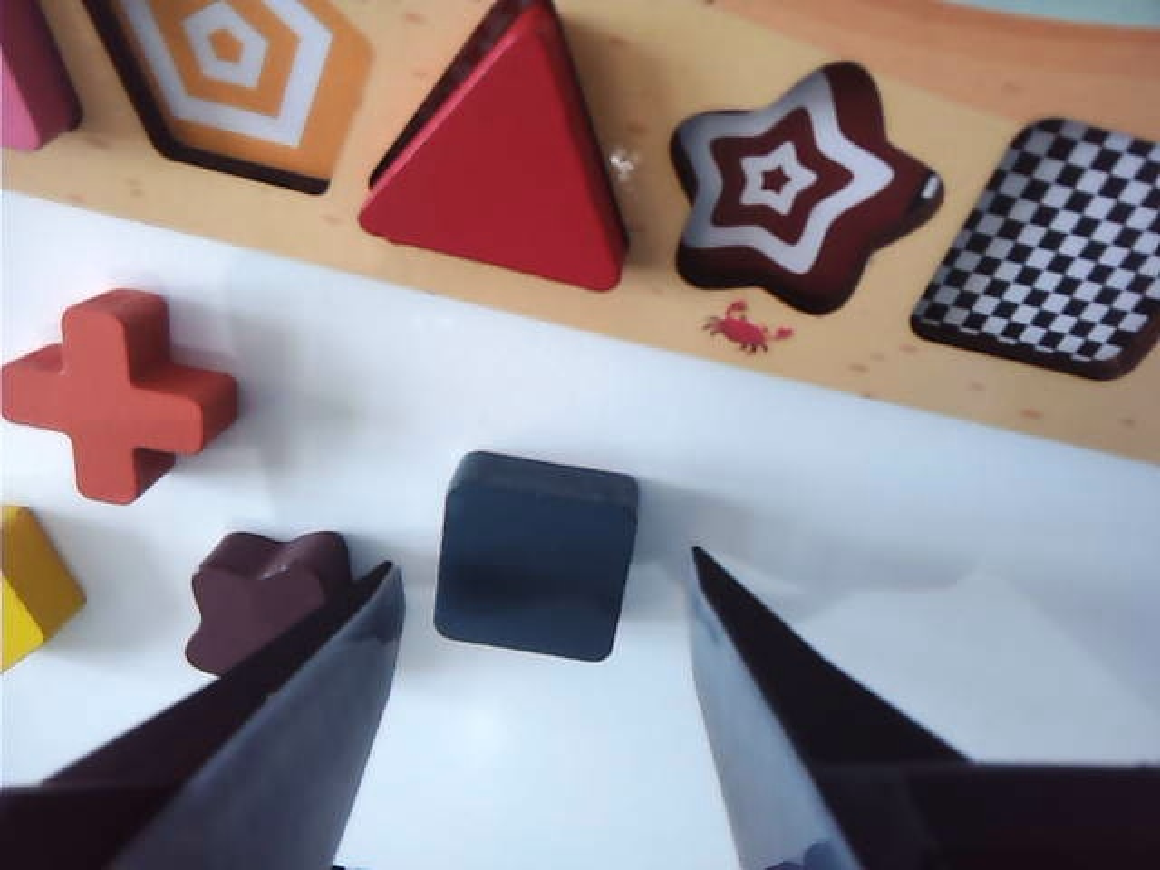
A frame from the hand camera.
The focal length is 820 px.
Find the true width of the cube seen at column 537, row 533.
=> about 31 millimeters
